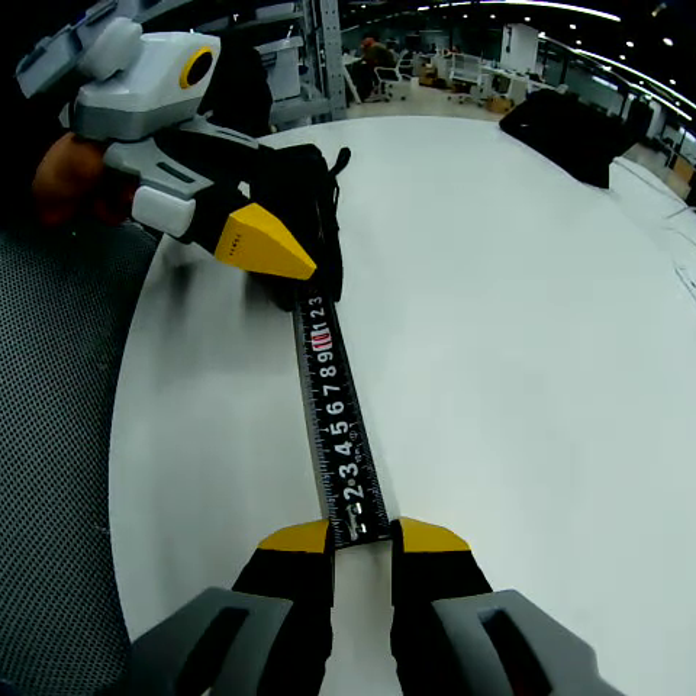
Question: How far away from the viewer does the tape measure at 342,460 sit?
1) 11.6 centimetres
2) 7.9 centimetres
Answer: 1

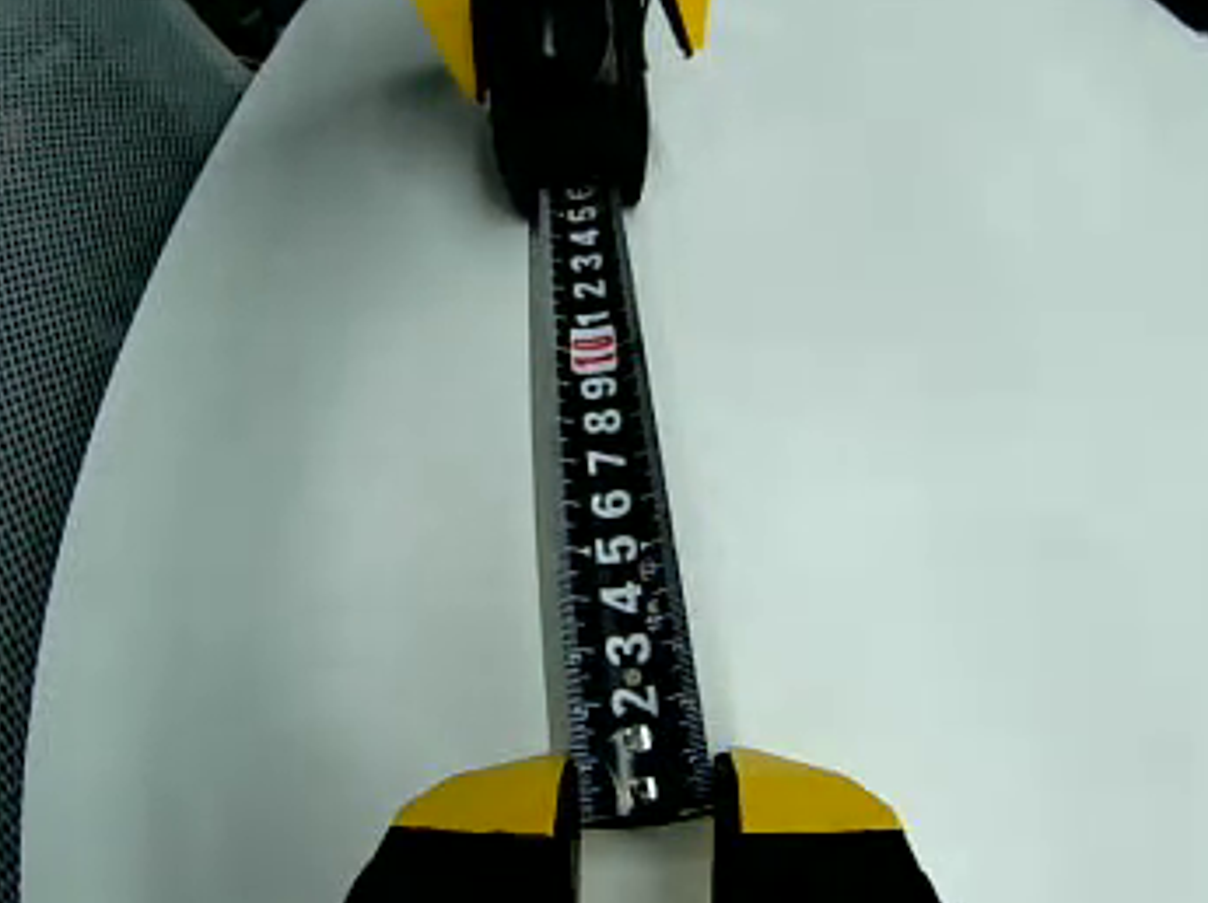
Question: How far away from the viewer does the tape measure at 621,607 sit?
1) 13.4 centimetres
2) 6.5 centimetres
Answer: 1

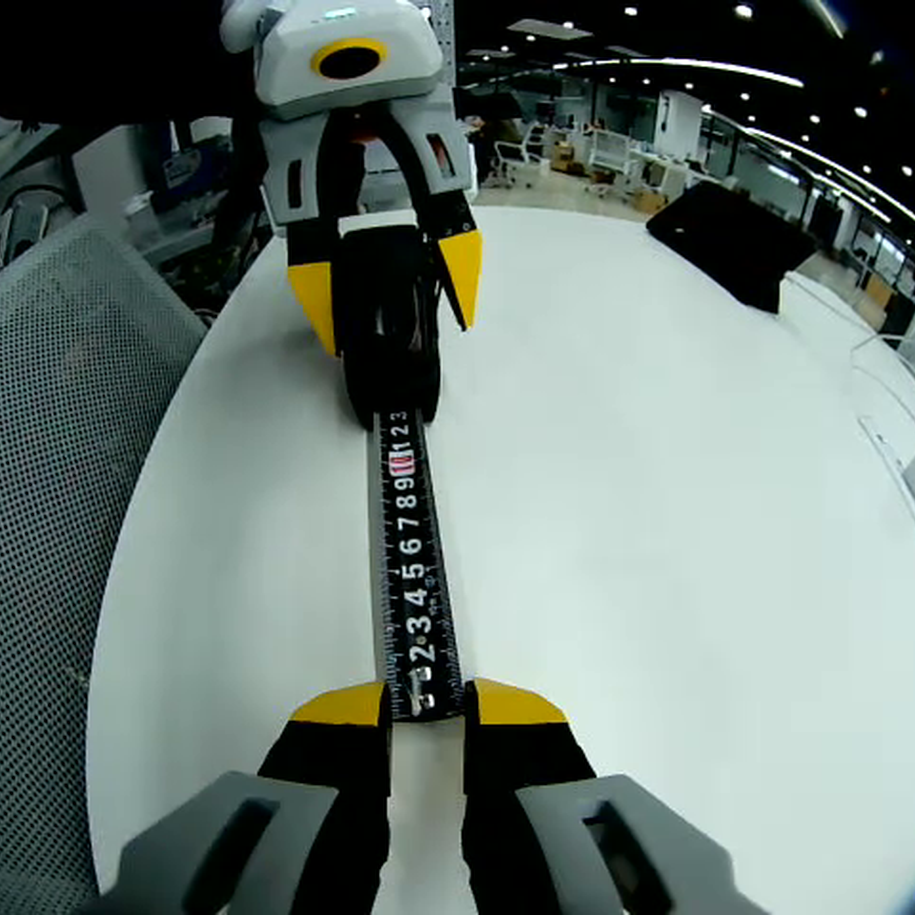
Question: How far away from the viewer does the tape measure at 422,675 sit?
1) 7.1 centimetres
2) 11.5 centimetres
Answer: 2

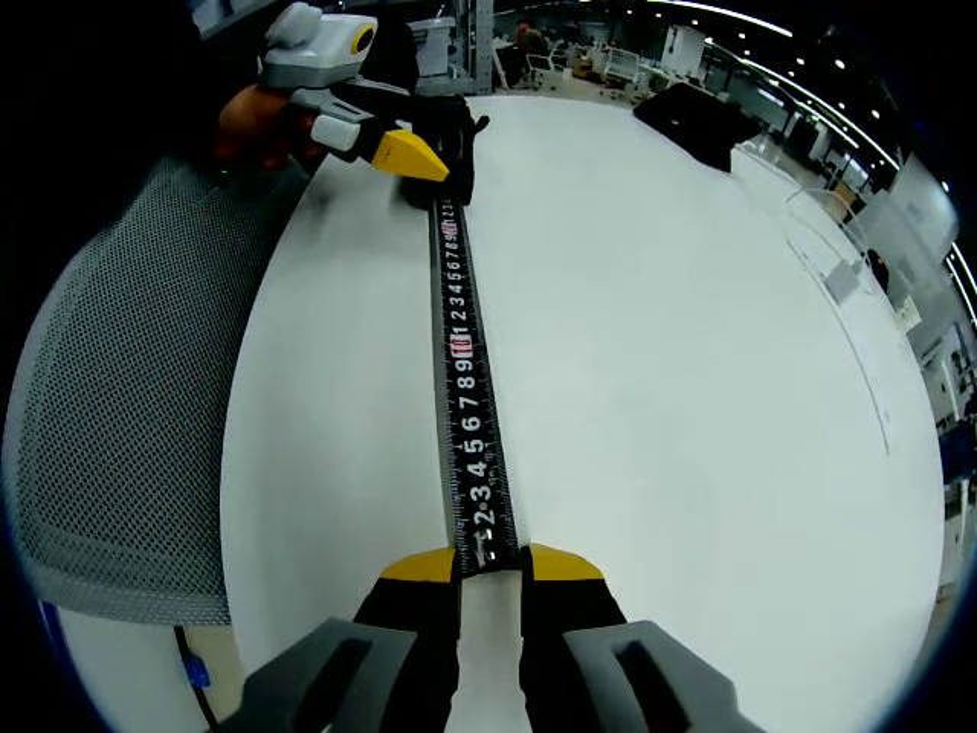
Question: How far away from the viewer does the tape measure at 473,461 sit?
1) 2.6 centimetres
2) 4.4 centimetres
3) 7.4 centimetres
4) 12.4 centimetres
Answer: 4

